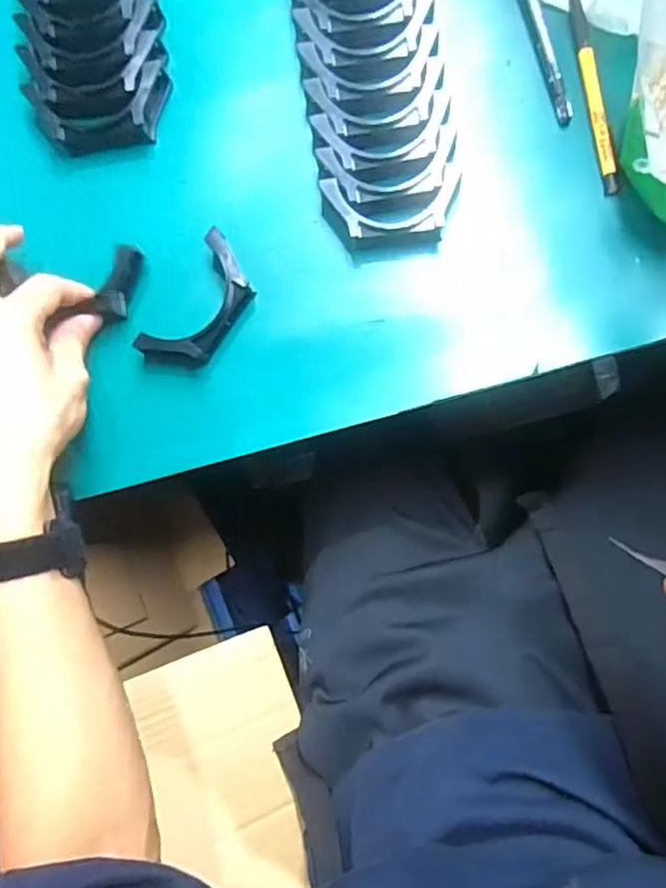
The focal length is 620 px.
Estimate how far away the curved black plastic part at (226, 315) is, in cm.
41.1
